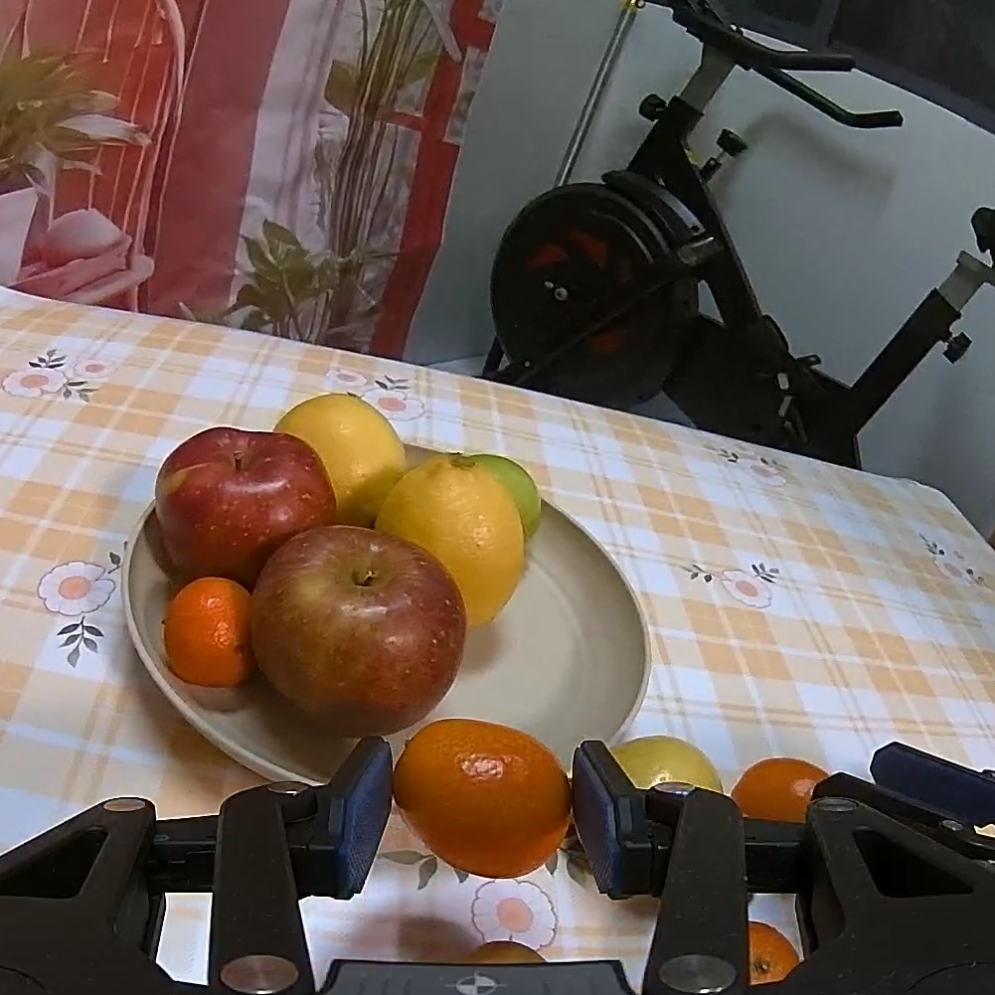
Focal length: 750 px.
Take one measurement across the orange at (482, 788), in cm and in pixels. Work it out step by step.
Actual span: about 3.2 cm
Endpoints: (460, 869), (501, 725)
Span in pixels = sqrt((501 - 460)^2 + (869 - 725)^2) = 150 px
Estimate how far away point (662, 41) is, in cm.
132.8
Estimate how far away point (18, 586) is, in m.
0.247
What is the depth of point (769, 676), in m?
0.328
